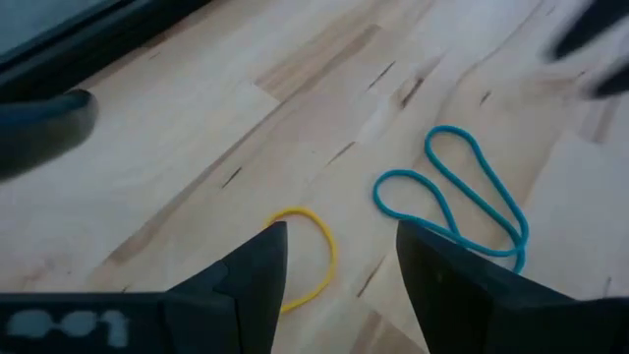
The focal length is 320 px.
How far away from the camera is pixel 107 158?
0.157 m

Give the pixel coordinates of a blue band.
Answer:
(462, 192)

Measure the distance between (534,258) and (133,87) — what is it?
0.224 meters

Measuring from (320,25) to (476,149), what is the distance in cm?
12.7

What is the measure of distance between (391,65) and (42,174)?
196mm

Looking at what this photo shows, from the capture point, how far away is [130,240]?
0.139 metres

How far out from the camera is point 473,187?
0.159m

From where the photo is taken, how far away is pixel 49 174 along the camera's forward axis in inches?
5.96

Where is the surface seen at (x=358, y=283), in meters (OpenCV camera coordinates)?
(0.018, 0.044, 0.135)

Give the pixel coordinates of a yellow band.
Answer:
[307,258]

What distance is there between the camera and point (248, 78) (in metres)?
0.186

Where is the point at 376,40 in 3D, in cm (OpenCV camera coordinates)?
(3.9, -9.1, 20.6)

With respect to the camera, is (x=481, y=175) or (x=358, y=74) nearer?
(x=481, y=175)

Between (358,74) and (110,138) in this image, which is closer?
(110,138)

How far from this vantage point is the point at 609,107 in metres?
0.188

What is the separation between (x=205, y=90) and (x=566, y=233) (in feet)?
0.652

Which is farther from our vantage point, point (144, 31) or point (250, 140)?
point (144, 31)

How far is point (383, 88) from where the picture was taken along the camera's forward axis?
0.614 feet

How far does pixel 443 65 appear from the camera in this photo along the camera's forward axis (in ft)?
0.650
